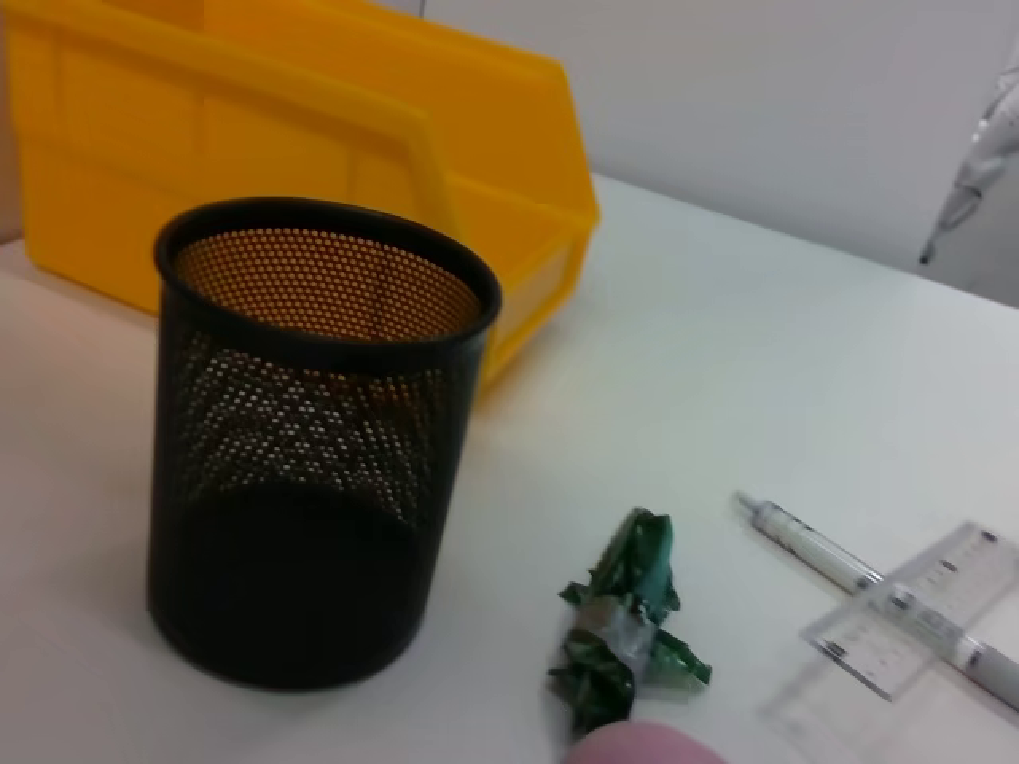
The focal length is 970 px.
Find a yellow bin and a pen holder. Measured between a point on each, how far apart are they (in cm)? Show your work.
Yellow bin: pixel (161, 107), depth ≈ 34.3 cm
Pen holder: pixel (306, 309), depth ≈ 27.7 cm
Offset across the image ≈ 9.9 cm
Depth offset = 34.3 − 27.7 = 6.6 cm
Total distance = √(offset across the image² + depth offset²) = √(9.9² + 6.6²) = 11.9 cm
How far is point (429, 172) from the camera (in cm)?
31.3
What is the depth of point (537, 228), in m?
0.437
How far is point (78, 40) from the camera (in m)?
0.342
